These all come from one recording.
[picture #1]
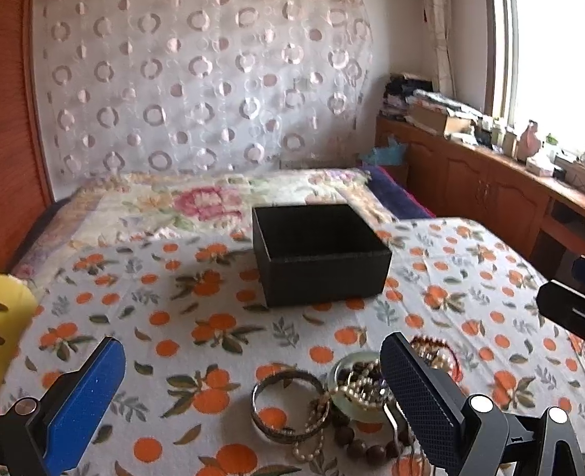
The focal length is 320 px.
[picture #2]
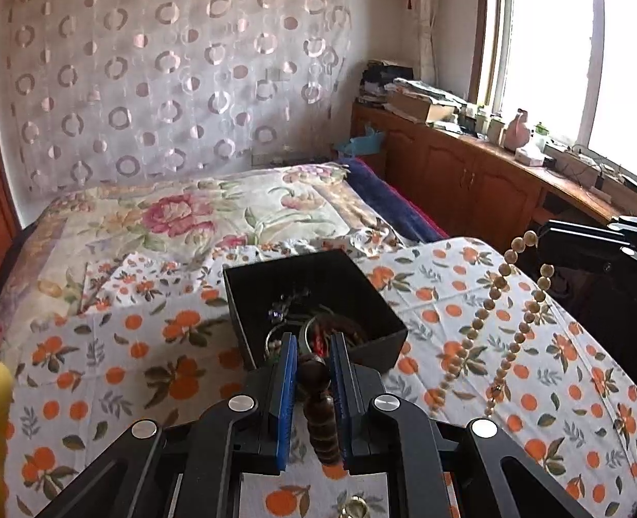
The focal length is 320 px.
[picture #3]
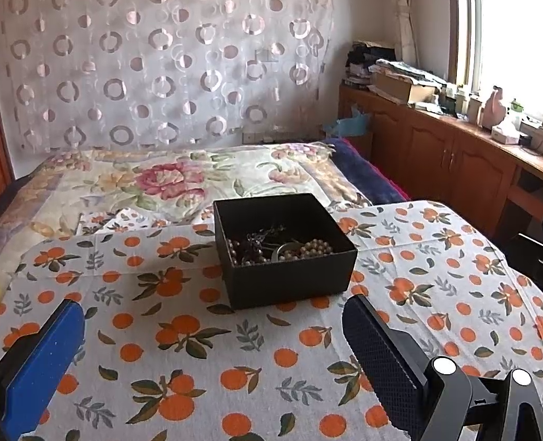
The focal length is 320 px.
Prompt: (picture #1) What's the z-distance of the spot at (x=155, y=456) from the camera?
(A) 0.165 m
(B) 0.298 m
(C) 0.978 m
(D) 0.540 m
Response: A

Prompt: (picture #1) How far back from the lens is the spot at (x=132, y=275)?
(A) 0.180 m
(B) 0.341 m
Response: B

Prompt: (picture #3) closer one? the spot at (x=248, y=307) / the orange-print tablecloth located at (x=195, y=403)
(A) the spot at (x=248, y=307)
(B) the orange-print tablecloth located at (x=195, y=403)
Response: B

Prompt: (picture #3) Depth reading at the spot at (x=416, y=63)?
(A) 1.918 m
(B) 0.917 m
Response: A

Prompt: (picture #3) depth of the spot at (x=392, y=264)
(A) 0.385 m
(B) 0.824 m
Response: A

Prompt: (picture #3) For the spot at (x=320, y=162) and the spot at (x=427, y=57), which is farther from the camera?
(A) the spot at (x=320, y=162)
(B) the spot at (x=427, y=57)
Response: B

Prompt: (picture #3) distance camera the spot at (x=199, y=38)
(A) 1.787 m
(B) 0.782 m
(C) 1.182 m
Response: A

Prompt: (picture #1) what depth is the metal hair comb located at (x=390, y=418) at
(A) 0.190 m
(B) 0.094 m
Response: A

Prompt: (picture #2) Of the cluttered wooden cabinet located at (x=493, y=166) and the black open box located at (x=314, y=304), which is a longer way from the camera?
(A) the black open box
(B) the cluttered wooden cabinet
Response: B

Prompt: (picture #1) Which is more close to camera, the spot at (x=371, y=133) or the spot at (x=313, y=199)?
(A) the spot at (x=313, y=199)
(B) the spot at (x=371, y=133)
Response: A

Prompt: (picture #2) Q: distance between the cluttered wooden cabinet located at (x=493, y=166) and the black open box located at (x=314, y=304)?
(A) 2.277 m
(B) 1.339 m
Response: B

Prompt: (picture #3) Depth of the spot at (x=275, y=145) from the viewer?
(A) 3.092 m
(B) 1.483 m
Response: B

